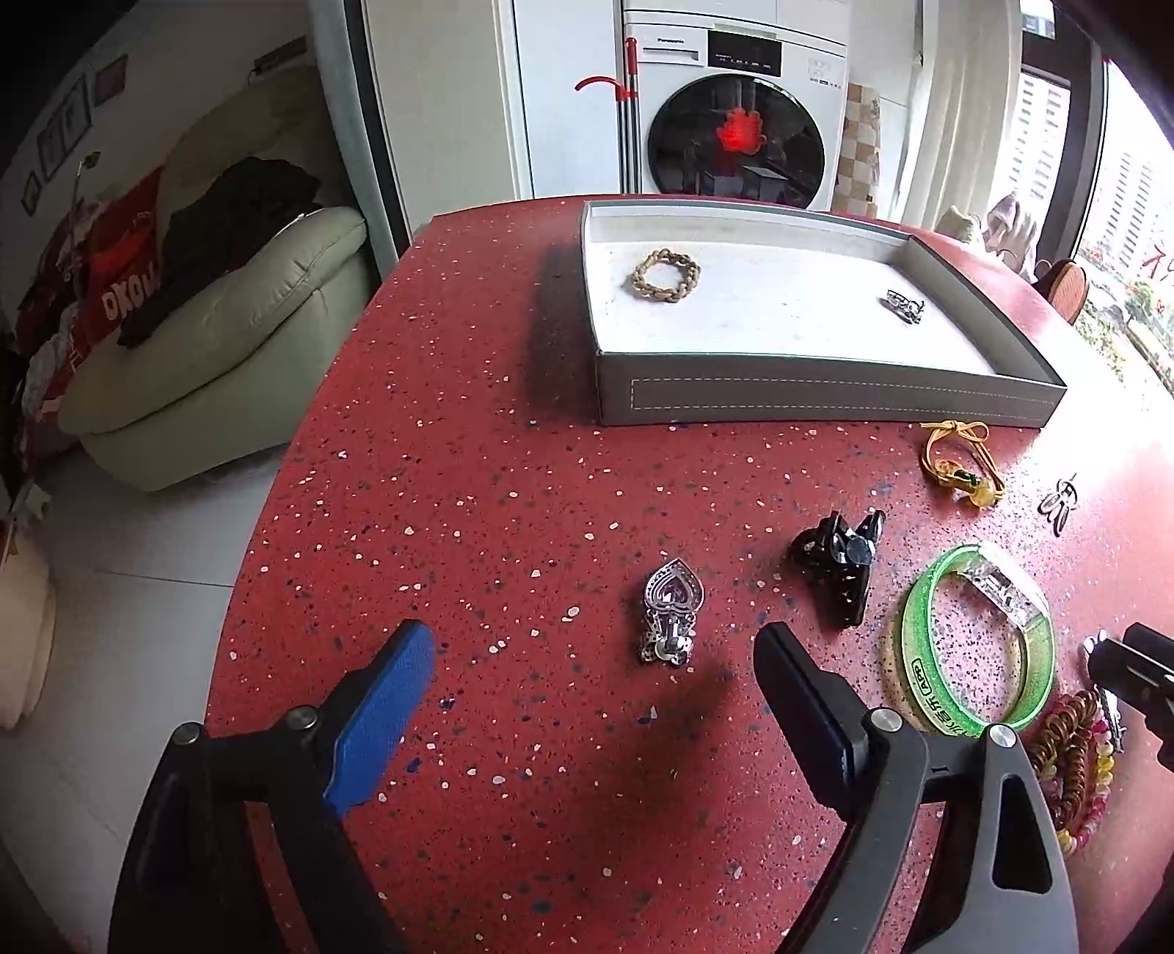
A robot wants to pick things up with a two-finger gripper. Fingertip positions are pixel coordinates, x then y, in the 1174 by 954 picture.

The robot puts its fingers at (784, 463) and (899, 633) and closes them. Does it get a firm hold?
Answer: No

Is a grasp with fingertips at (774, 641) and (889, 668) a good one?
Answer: No

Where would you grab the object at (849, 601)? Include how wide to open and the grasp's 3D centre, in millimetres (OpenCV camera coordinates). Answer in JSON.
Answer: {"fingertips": [[776, 535], [892, 583]], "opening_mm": 47, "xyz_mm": [82, 19, 136]}

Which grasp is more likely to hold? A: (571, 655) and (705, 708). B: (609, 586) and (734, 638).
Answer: B

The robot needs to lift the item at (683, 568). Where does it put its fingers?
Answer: [[619, 611], [726, 616]]

